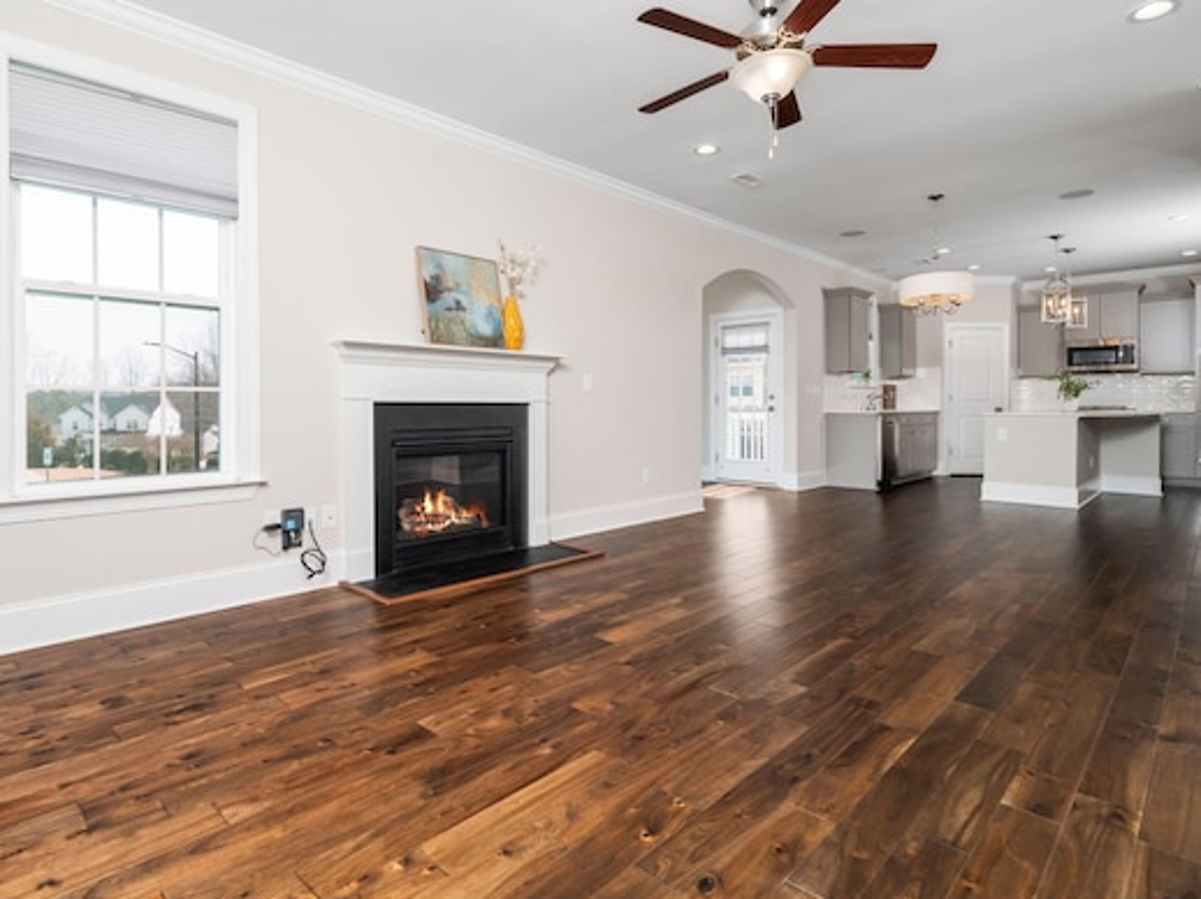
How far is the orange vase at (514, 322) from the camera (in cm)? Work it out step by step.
Endpoints: (511, 294), (516, 351)
True size: about 38.3 cm
Size in the image = sqrt((516 - 511)^2 + (351 - 294)^2) = 57 px
Focal length: about 670 px
Distance = focal length * true size / size in the image = 670 * 38.3 / 57 = 450.2 cm
